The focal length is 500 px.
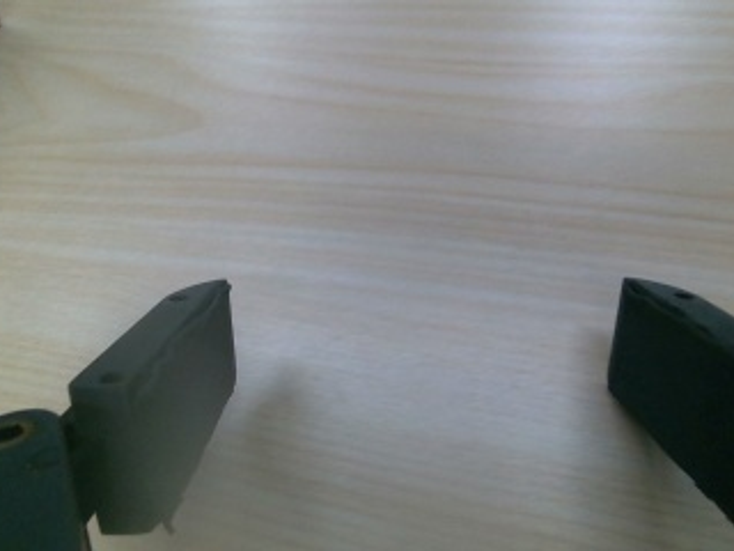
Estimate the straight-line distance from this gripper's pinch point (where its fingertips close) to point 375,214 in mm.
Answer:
31

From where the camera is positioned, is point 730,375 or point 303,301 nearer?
point 730,375

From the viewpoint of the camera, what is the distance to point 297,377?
11.5cm

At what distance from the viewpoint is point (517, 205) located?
0.418 ft

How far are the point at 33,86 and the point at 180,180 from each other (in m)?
0.078

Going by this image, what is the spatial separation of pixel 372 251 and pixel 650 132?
0.270 ft

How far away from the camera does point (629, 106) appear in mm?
137

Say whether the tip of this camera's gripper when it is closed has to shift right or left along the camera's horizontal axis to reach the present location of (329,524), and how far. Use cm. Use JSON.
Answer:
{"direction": "left", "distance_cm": 1.9}

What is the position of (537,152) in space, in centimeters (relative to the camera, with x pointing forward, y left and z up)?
(13.4, -4.7, 3.3)

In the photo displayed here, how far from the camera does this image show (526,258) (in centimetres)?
12.0

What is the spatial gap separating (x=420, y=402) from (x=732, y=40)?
0.141 meters

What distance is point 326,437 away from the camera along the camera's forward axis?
0.108 meters

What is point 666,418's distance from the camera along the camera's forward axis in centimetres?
7.5

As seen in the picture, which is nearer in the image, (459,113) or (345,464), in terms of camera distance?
(345,464)

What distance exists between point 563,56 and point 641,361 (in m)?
0.107

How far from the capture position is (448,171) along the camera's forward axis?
0.135 meters

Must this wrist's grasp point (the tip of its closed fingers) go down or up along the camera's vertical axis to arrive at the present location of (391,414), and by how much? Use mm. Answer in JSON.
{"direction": "down", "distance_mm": 24}

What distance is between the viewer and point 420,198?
0.433 ft

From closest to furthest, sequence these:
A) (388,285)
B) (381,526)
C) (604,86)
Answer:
(381,526)
(388,285)
(604,86)

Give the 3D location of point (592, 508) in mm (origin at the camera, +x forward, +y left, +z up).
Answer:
(95, -44, -45)

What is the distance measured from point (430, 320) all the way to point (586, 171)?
0.059m

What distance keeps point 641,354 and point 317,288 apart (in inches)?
2.86

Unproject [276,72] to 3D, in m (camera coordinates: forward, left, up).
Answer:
(0.162, 0.029, 0.066)

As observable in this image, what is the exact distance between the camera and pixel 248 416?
0.367 ft

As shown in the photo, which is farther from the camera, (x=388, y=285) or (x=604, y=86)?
(x=604, y=86)

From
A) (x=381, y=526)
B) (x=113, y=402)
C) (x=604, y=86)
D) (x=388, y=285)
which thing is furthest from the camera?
(x=604, y=86)

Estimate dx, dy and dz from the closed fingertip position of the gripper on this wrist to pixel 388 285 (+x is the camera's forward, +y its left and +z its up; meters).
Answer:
(0.010, 0.006, 0.004)
